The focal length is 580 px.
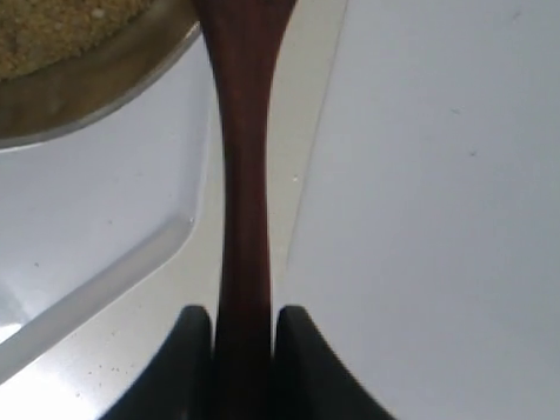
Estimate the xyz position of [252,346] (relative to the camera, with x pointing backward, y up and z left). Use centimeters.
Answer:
(-10.3, -2.4, 0.5)

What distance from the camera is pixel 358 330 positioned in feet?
2.101

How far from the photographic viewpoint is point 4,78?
15.5cm

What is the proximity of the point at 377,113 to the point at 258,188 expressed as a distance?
0.351m

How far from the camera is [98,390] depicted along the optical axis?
45.1cm

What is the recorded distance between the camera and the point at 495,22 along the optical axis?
0.341m

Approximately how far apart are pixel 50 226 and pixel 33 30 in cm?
14.5

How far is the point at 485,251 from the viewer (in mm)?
447

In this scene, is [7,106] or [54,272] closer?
[7,106]

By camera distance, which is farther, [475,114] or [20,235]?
[475,114]

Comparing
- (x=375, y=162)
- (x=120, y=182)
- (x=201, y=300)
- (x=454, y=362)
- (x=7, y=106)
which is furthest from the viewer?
(x=454, y=362)

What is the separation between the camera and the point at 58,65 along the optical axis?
16.5 centimetres

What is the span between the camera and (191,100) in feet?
1.022

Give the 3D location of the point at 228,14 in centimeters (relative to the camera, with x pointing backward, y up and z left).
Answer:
(-10.4, 3.6, 0.9)

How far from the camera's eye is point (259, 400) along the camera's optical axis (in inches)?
4.03

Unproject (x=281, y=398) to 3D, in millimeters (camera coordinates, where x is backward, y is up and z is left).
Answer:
(-99, -31, 0)

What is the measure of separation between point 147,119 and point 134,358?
0.828 feet

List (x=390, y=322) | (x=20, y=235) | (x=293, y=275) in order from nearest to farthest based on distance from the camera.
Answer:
(x=20, y=235)
(x=390, y=322)
(x=293, y=275)

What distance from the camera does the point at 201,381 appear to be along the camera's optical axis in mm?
90

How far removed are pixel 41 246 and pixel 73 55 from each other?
14.5 centimetres

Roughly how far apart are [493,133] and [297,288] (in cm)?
35.4

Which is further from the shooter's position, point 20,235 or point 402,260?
point 402,260

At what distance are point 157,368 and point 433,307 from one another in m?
0.468
